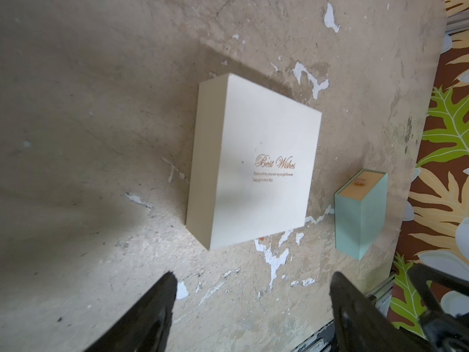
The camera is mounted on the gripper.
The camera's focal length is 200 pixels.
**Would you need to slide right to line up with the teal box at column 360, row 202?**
Yes.

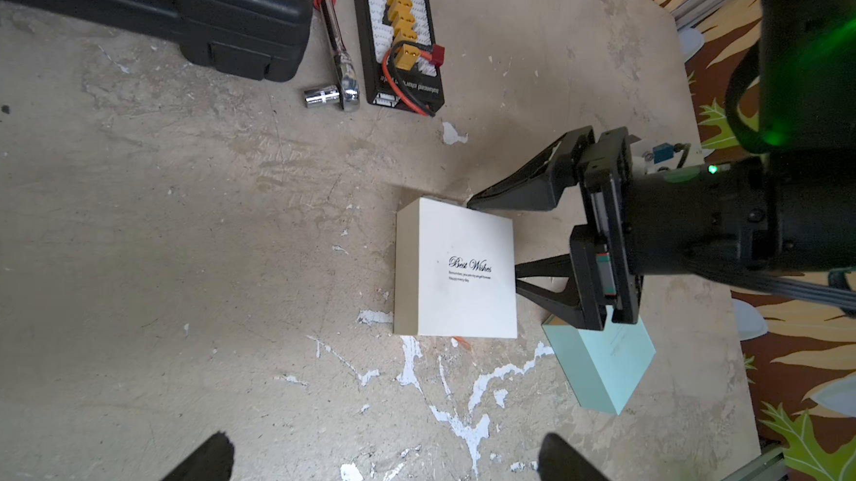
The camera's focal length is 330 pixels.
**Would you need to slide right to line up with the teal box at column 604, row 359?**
Yes.

